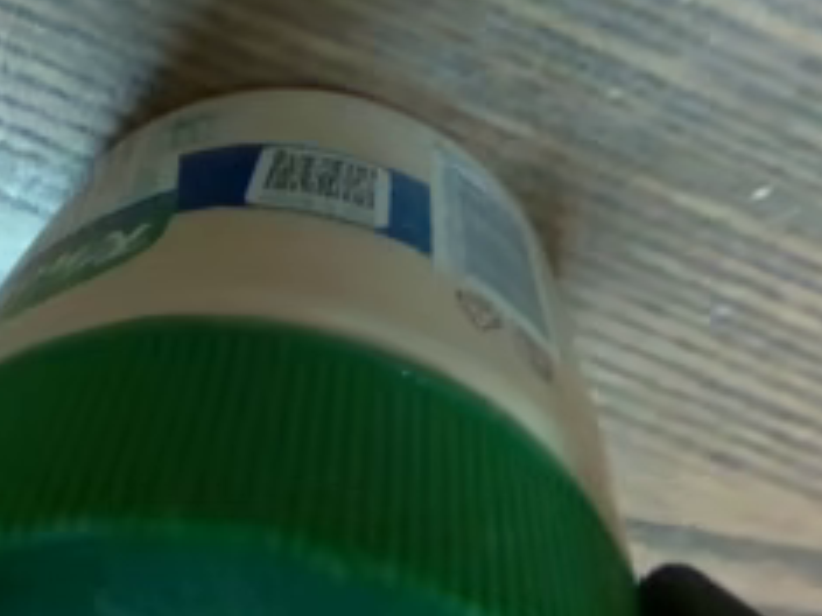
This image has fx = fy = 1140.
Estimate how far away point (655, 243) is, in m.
0.144
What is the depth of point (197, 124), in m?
0.128
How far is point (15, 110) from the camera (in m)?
0.147
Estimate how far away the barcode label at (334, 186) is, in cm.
11.5
